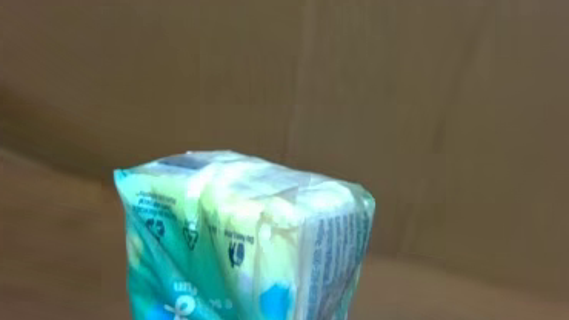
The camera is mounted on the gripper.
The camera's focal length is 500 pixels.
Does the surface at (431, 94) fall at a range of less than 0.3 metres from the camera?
No.
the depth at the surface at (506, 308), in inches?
Approximately 21.0 inches.
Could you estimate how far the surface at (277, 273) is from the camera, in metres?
Approximately 0.078 metres.
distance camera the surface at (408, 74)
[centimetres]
Approximately 44.5 centimetres.
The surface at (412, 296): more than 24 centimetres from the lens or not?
Yes.
